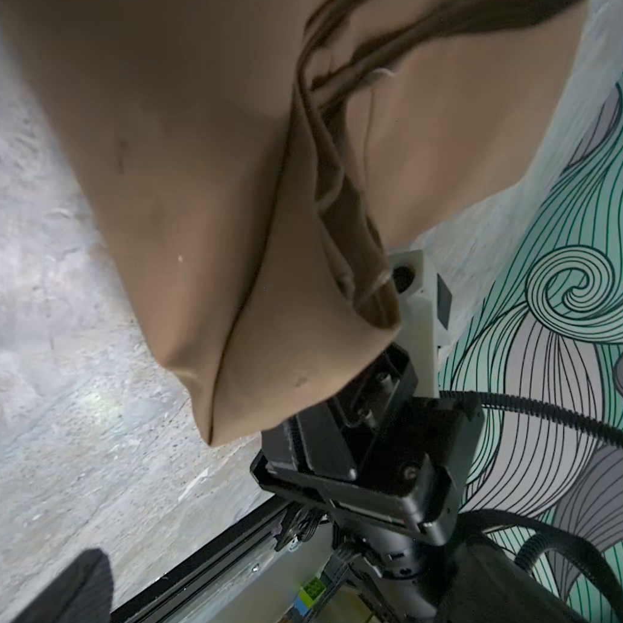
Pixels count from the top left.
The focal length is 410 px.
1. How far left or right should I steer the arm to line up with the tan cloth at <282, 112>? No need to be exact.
left: 1 millimetre
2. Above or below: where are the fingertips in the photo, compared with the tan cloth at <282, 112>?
below
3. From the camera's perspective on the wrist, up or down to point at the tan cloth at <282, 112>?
up
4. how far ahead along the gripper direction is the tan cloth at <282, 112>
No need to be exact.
57 millimetres
